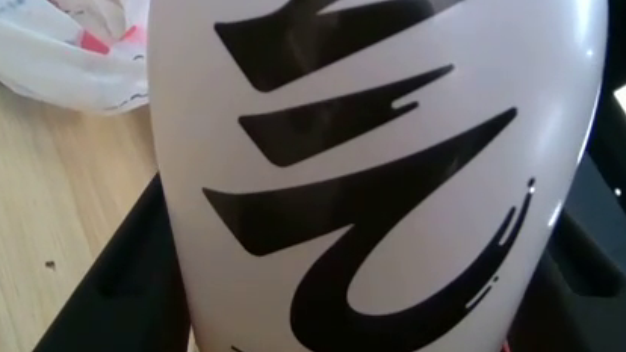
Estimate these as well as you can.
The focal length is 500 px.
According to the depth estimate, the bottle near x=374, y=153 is 6.3 cm from the camera.
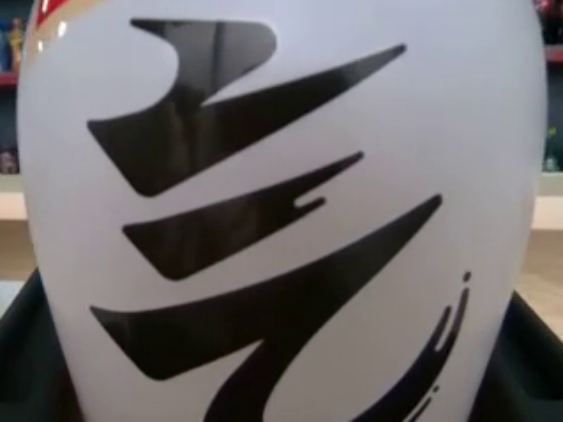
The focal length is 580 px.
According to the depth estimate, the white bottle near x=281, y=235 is 6.2 cm from the camera.
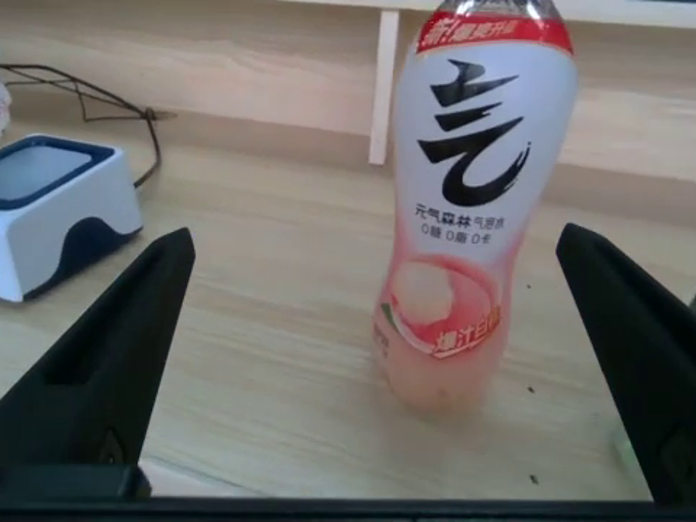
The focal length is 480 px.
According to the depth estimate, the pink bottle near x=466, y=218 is 17.4 cm from the camera.
